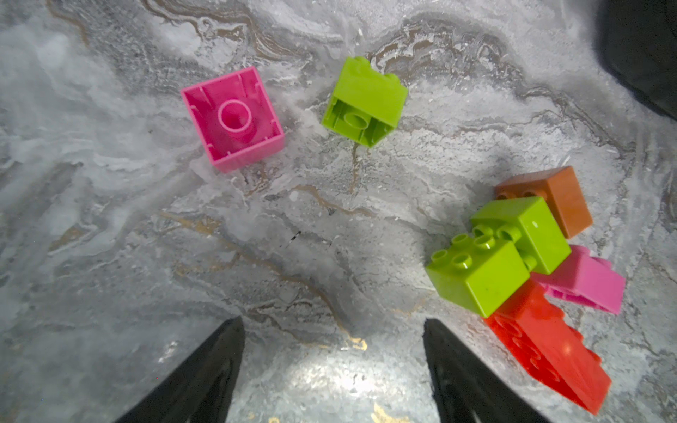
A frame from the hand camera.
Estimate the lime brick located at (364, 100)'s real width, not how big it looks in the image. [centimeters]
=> 3.1 centimeters.
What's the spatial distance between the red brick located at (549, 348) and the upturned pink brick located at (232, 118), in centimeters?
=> 17.8 centimeters.
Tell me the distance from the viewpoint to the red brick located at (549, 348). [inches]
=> 4.4 inches.
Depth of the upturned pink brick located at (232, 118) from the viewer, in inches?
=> 4.1 inches.
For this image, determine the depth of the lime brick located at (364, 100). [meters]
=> 0.103 meters.
